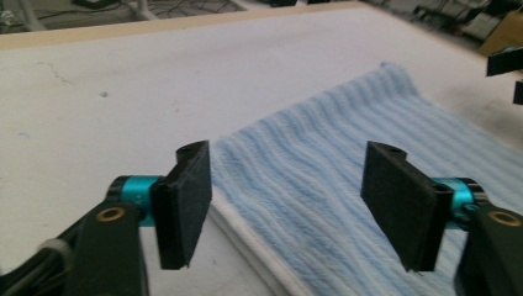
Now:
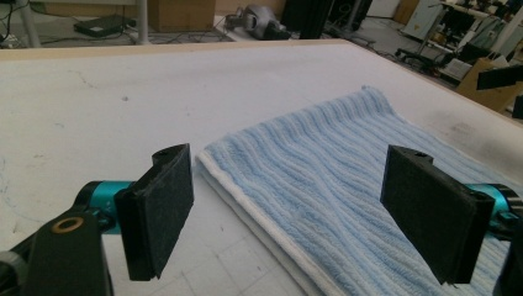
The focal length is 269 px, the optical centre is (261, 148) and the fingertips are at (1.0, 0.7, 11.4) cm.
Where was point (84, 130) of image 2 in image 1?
[54, 139]
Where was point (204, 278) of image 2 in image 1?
out of view
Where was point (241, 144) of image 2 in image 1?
[237, 151]
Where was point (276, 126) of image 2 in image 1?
[280, 123]
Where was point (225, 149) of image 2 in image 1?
[217, 159]
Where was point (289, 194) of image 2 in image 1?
[294, 213]
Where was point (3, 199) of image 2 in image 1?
out of view
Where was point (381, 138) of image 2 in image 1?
[404, 128]
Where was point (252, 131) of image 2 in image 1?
[250, 132]
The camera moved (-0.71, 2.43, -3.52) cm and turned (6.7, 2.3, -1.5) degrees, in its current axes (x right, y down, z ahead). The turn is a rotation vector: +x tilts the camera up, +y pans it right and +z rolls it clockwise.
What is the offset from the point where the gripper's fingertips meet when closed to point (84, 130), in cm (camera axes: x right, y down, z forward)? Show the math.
Same point in image 1: (54, 139)
Lens distortion: small
Corrected for the turn = (54, 139) rotated by (-6.7, -2.3, 1.5) degrees = (36, 165)
Disparity in x = 36 - 84 = -48 px
Pixels from centre = 36 - 261 = -225 px
Depth = (focal length × move right - pixels from centre × move ahead) / disparity = (269 × (-0.71) - (-225) × (-3.52)) / (-48) = (-190.99 - 792) / (-48) = -982.99 / (-48) = 20.5 cm
Right of the camera ≈ -13.7 cm
Down from the camera ≈ -1.4 cm
Offset = (right, down, depth) - fingertips = (-13.7, -1.4, 20.5) - (1.0, 0.7, 11.4) = (-14.7, -2.1, 9.1) cm
Between the fingers? no
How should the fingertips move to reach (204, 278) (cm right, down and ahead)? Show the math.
Same point in image 1: out of view, so can't triangulate
Estimated depth ≈ 13.6 cm
Right of the camera = (x - centre x) × depth / focal length = (204 - 261) × 13.6 / 269 = -2.9 cm
Down from the camera = (y - centre y) × depth / focal length = (278 - 148) × 13.6 / 269 = 6.6 cm
Offset = (right, down, depth) - fingertips = (-2.9, 6.6, 13.6) - (1.0, 0.7, 11.4) = (-3.9, 5.9, 2.2) cm
Between the fingers? no
